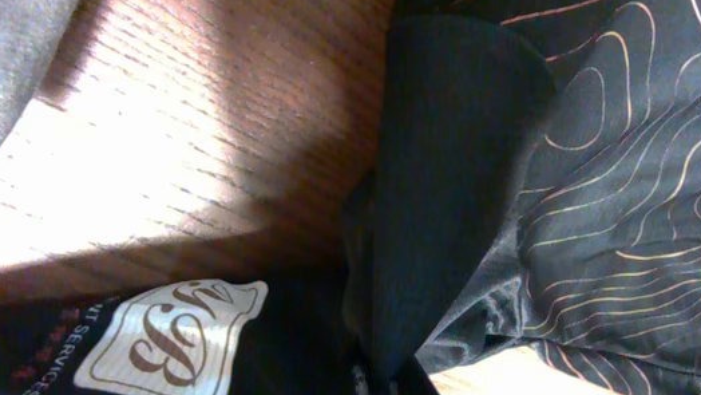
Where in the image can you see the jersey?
(455, 169)

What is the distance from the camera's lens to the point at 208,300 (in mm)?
138

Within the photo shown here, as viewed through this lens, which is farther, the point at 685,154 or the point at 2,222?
the point at 685,154

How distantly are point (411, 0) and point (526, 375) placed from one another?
18.0cm

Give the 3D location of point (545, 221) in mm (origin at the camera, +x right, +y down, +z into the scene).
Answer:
(77, 10, 167)

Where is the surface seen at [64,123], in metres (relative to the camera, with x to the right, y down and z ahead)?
(-0.077, -0.020, 0.123)

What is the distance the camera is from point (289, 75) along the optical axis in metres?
0.131

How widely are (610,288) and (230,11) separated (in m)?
0.194

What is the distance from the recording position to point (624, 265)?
19.1cm

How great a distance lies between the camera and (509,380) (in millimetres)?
206

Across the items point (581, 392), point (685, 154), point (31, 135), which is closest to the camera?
point (31, 135)

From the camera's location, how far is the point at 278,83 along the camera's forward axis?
0.430 feet

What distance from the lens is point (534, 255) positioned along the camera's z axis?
0.173m

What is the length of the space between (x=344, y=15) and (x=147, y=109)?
0.062 metres

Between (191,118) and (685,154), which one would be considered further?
(685,154)

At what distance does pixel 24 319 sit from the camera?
13.0 cm

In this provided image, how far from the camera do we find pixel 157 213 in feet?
0.451

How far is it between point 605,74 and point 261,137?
123 mm
